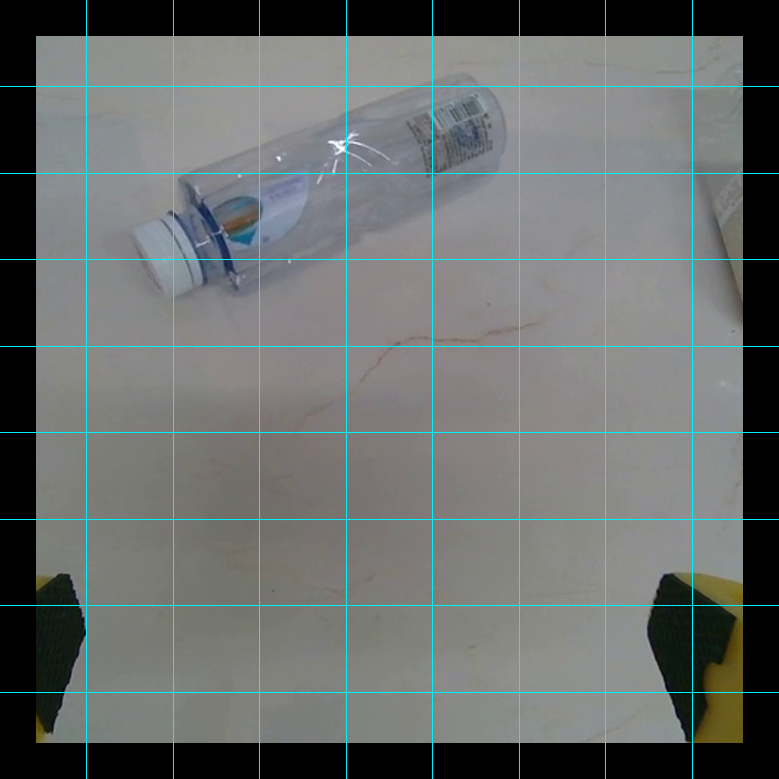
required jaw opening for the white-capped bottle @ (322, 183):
53 millimetres
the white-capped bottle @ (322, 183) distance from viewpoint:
249 millimetres
